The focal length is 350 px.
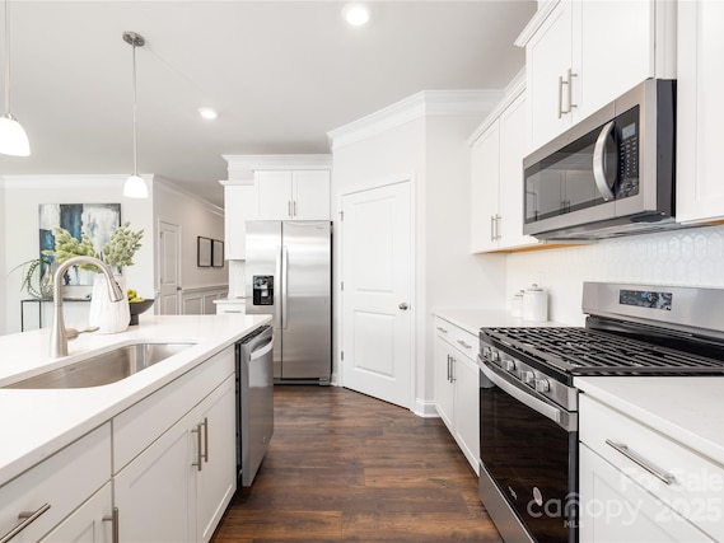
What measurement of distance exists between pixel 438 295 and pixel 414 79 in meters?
1.75

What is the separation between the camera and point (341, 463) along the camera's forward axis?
7.16 ft

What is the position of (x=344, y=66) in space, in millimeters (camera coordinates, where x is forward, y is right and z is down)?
(2541, -137, -1492)

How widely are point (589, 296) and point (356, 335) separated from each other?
218 cm

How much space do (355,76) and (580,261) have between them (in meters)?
2.03

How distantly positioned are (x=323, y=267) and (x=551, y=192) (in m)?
2.55

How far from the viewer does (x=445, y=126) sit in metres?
3.04

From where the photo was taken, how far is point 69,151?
13.7ft

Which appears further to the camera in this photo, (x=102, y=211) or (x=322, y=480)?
(x=102, y=211)

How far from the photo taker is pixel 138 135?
368 centimetres

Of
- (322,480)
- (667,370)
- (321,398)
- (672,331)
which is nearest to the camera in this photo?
(667,370)

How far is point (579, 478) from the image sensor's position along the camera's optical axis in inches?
41.2

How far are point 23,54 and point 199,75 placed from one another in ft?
3.66

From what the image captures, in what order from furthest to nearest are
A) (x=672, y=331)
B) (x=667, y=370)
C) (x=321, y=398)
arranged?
(x=321, y=398) → (x=672, y=331) → (x=667, y=370)

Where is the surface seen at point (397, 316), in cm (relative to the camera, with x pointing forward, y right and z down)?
(319, 31, 40)

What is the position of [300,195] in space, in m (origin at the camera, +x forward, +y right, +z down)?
(4.08, -0.73, -0.90)

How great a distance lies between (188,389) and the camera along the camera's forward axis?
1.24m

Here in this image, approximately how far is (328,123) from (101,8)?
197cm

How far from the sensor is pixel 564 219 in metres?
1.52

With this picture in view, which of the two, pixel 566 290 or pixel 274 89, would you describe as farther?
pixel 274 89

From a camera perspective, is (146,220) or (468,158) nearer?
(468,158)

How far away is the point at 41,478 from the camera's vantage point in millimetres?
607

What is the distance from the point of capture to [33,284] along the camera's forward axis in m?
5.10
